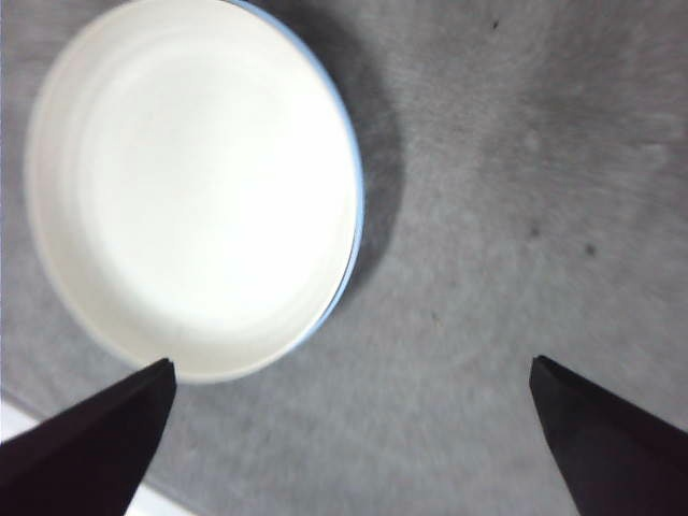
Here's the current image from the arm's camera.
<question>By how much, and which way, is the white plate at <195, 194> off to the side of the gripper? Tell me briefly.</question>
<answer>Roughly 9.3 centimeters to the left.</answer>
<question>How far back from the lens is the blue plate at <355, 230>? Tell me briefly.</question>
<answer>I'd say 24.2 centimeters.</answer>
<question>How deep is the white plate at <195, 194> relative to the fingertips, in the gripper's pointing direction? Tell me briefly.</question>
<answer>It's 17.6 centimeters.</answer>
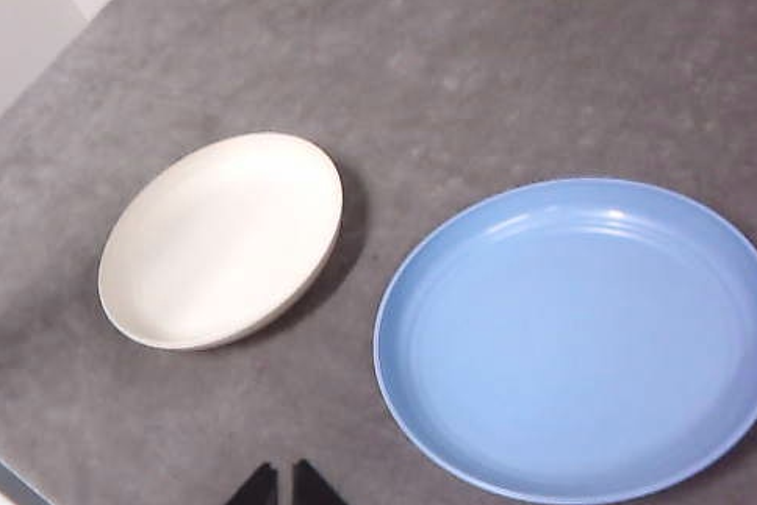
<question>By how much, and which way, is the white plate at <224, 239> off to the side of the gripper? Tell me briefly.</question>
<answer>Roughly 4.4 centimeters to the left.</answer>
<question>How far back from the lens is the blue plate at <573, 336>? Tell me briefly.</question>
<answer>I'd say 38.5 centimeters.</answer>
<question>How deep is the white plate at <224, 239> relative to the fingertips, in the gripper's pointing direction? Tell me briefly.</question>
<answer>It's 42.3 centimeters.</answer>
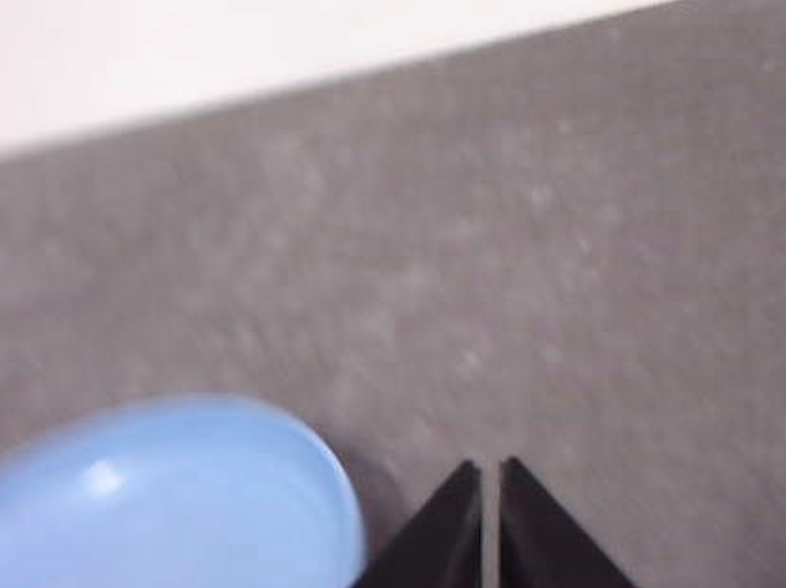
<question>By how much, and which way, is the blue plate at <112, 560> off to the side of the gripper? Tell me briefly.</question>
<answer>Roughly 13.5 centimeters to the left.</answer>
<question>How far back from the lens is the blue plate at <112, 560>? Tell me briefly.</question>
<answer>I'd say 30.9 centimeters.</answer>
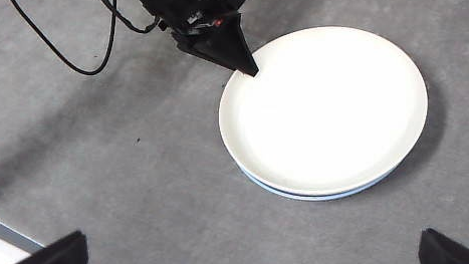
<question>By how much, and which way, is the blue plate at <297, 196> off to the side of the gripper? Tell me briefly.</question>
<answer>Roughly 4.2 centimeters to the right.</answer>
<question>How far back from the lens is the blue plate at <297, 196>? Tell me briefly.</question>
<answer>I'd say 43.1 centimeters.</answer>
